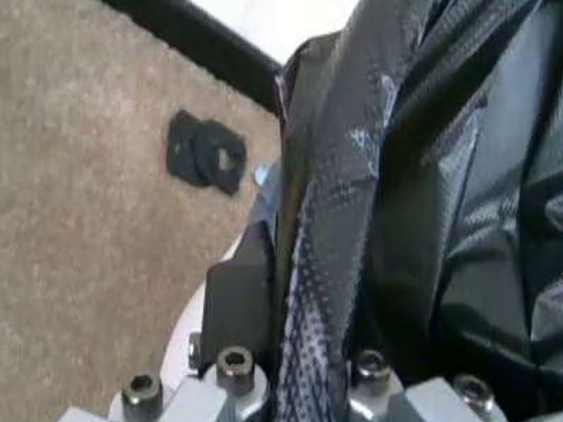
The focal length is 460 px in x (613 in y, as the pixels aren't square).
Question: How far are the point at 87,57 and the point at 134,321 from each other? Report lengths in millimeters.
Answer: 203 mm

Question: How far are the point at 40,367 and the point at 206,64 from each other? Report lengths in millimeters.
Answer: 292 mm

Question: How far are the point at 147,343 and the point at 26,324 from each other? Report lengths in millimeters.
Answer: 101 mm

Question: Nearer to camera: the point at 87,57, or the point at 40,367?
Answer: the point at 40,367

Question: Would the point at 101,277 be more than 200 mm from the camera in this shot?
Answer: yep

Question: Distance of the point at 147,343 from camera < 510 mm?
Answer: yep

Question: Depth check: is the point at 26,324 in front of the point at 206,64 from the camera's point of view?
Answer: yep

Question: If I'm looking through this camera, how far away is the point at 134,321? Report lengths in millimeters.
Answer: 397 mm

